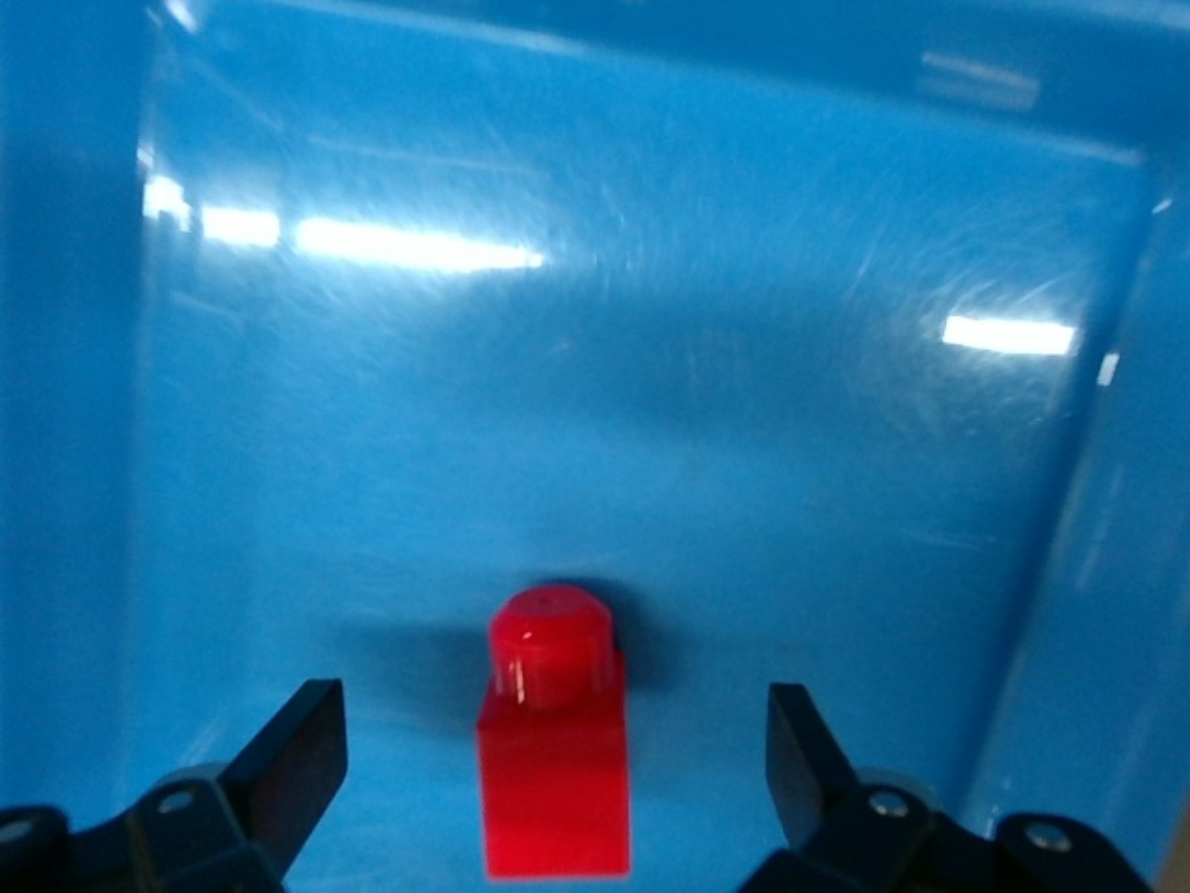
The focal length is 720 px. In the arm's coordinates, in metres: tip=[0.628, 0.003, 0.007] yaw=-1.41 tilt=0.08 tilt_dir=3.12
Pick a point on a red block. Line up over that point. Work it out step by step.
Red block: pixel (553, 754)
Going straight down, the gripper lands at: (555, 727)
Offset right in the picture ≈ 0.001 m
Offset up in the picture ≈ 0.005 m (measured in the arm's xy plane; from this camera angle, the point appears below the landing spot)
Picture right, in the arm's axes = (cos(yaw), sin(yaw)) = (cos(-1.41), sin(-1.41)) = (0.160, -0.987)
Picture up, in the arm's axes = (-sin(yaw), cos(yaw)) = (0.987, 0.160)
Move = offset right × picture right + offset up × picture up = 0.001 × (0.160, -0.987) + 0.005 × (0.987, 0.160) = (0.005, 0.000) m
New position = tip + move = (0.628, 0.003) + (0.005, 0.000) = (0.633, 0.003) m
Distance to move = √(0.005² + 0.000²) = 0.005 m
Already lined up (within 0.02 m)? 0.005 < 0.02, so yes
